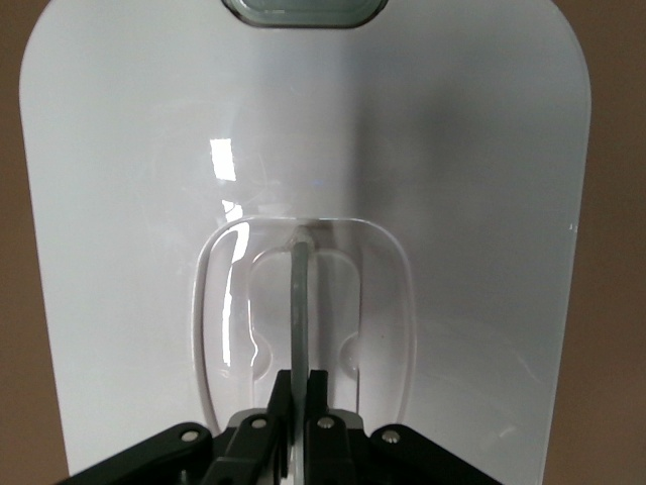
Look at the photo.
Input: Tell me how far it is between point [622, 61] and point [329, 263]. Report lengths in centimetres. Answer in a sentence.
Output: The real-world distance between point [622, 61] and point [329, 263] is approximately 14.7 centimetres.
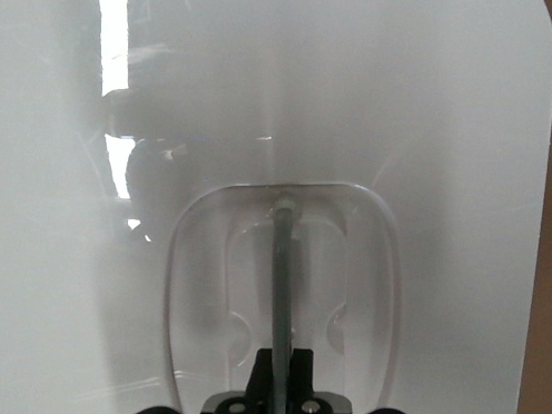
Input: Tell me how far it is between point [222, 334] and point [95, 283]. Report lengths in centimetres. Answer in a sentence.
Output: The real-world distance between point [222, 334] and point [95, 283] is approximately 5.8 centimetres.
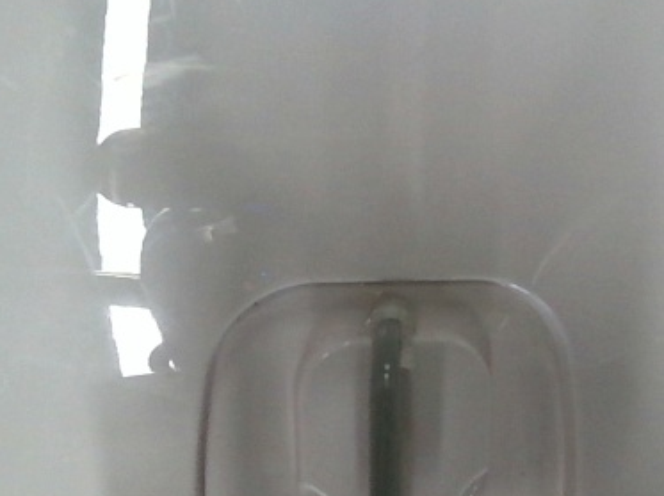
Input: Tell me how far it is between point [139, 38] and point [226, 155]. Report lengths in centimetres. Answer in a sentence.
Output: The real-world distance between point [139, 38] and point [226, 155] is approximately 3.2 centimetres.
